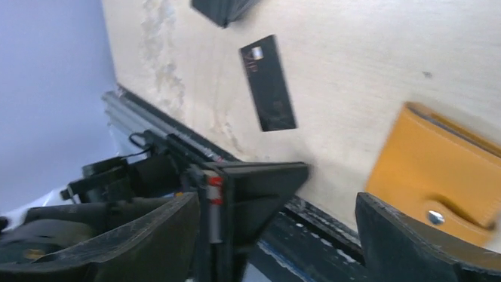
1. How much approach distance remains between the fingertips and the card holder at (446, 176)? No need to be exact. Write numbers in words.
thirty-five millimetres
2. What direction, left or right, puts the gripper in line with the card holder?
right
